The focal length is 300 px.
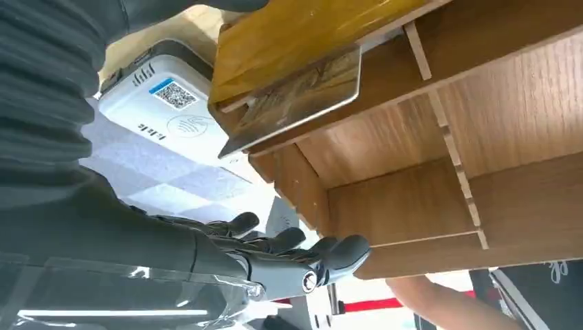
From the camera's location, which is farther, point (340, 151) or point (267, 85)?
point (340, 151)

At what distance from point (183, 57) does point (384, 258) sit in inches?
7.76

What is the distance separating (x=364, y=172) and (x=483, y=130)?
8.0cm

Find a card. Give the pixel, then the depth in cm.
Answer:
(292,100), 10.9 cm

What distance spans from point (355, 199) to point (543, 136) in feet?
0.400

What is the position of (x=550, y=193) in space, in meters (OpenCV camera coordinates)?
(0.156, 0.016, 0.178)

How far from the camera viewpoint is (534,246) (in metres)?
0.172

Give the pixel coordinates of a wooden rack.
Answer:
(441, 152)

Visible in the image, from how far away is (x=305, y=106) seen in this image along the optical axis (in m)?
0.097

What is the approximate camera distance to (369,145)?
0.674 feet

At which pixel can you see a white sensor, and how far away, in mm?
(164, 109), 209 mm

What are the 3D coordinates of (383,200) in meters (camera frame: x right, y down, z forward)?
(0.065, 0.024, 0.212)

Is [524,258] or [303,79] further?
[524,258]

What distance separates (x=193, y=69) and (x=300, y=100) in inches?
4.45

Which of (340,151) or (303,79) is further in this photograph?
(340,151)

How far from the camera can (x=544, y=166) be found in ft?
0.610

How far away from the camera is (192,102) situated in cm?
20.3

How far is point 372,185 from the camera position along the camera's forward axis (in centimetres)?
22.2

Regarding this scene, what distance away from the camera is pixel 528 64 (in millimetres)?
152

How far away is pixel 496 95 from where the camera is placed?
6.53 inches
